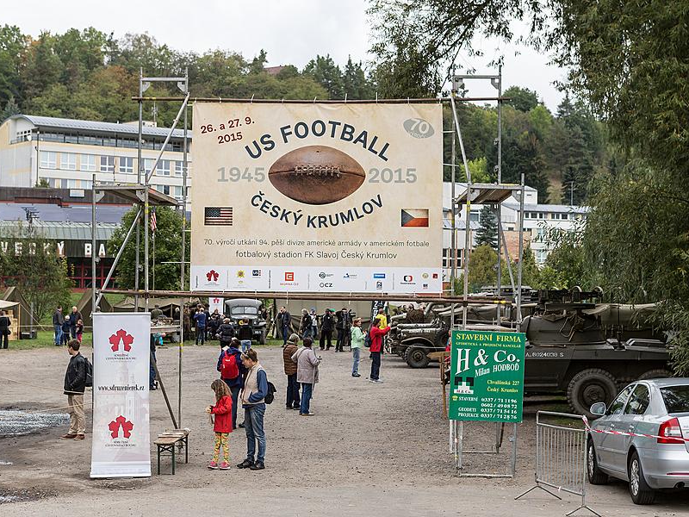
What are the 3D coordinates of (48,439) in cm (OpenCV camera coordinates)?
(-527, 323, 1769)

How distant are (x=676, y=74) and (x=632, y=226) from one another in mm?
3111

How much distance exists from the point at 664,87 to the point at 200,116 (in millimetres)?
7700

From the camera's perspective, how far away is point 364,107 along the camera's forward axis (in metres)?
16.0

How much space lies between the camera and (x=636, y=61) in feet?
57.5

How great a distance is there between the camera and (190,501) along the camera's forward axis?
12.5 metres

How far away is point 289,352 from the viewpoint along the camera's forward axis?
2205cm

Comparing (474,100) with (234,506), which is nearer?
(234,506)

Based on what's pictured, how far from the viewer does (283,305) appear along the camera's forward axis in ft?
177

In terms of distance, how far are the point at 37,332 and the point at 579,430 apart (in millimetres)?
39003

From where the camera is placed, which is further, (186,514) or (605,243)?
(605,243)

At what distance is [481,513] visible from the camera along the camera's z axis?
11.7 m

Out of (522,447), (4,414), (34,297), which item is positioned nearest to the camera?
(522,447)

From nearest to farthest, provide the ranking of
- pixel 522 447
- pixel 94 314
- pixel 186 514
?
1. pixel 186 514
2. pixel 94 314
3. pixel 522 447

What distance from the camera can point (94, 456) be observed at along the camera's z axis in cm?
1426

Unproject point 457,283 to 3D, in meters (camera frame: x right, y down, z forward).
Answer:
(7.55, 1.63, 66.02)

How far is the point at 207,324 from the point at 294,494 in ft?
108

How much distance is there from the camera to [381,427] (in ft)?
64.9

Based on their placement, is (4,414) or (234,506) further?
(4,414)

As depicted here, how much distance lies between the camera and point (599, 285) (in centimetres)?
2658

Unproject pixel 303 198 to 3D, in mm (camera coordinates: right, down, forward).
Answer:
(-660, -966, 16004)

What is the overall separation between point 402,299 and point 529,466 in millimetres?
3330

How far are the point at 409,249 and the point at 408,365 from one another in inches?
734
